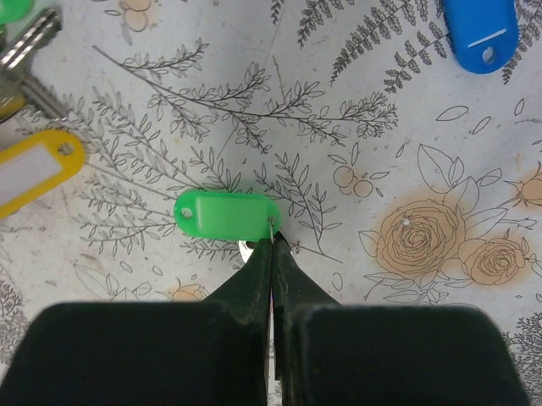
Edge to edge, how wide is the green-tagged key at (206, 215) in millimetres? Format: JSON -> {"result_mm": 21}
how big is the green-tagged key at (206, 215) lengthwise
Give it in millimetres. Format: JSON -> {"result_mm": 48}
